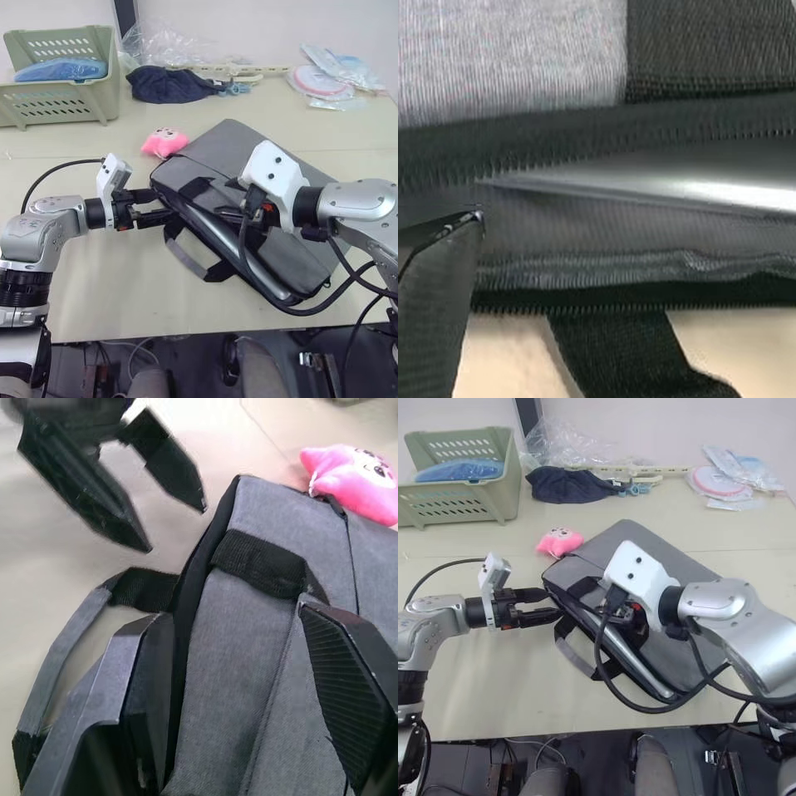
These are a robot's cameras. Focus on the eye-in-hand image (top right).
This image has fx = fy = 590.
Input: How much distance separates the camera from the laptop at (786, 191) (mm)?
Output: about 161 mm
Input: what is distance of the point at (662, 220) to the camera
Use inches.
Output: about 6.2 in
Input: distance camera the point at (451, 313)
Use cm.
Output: about 8.7 cm
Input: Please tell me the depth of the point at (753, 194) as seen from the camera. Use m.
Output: about 0.159 m
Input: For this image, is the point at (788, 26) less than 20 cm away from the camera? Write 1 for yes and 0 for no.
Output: 1
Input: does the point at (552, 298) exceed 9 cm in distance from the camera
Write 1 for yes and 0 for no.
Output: 1
